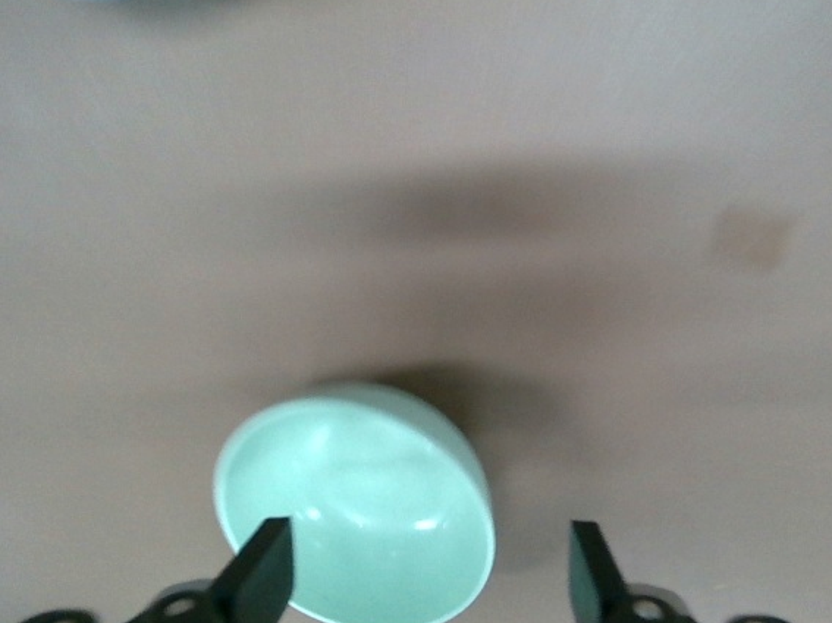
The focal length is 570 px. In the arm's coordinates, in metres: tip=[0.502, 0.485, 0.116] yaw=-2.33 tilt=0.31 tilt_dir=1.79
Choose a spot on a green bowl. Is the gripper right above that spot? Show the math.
Green bowl: at (376, 481)
Where the gripper would land: (492, 367)
Offset right in the picture ≈ -0.057 m
Offset up in the picture ≈ -0.061 m
Picture right, in the arm's axes = (cos(yaw), sin(yaw)) = (cos(-2.33), sin(-2.33)) = (-0.688, -0.725)
Picture up, in the arm's axes = (-sin(yaw), cos(yaw)) = (0.725, -0.688)
Move = offset right · picture right + offset up · picture up = -0.057 · (-0.688, -0.725) + (-0.061) · (0.725, -0.688) = (-0.005, 0.083) m
Target = tip + move = (0.502, 0.485) + (-0.005, 0.083) = (0.497, 0.568) m
Length of the move = √((-0.005)² + 0.083²) = 0.083 m
Lined up (within 0.02 m)? 0.083 ≥ 0.02, so no
